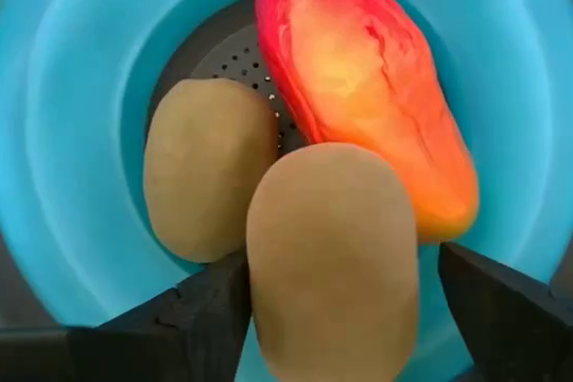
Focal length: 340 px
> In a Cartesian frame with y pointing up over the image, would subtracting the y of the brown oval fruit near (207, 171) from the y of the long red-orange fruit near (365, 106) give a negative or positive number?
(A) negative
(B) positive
B
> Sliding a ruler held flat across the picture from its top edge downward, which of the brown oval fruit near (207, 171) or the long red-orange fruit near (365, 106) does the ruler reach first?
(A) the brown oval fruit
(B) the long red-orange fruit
B
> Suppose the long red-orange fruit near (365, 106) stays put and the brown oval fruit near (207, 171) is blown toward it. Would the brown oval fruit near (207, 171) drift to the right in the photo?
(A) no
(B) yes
B
